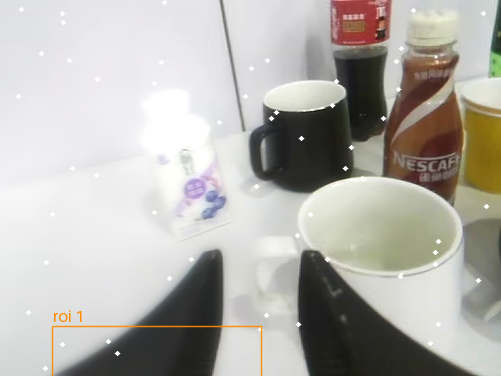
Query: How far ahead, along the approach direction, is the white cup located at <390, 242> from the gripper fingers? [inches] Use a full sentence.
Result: Depth-wise, along the approach, the white cup located at <390, 242> lies in front of the fingers by 4.4 inches.
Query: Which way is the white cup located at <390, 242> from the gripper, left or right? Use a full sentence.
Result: In this image, the white cup located at <390, 242> sits on the gripper's right.
